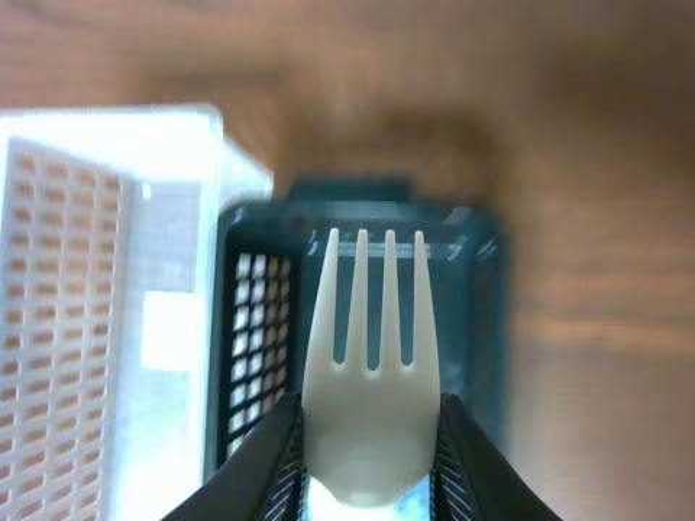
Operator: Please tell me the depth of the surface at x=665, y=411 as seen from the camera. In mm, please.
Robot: 242 mm
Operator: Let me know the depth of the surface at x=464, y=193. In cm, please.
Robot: 27.0 cm
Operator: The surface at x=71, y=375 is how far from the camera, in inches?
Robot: 11.1 in
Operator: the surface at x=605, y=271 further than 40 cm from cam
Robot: no
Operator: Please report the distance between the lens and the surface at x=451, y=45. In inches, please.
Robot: 10.8 in
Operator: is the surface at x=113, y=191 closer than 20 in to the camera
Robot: yes
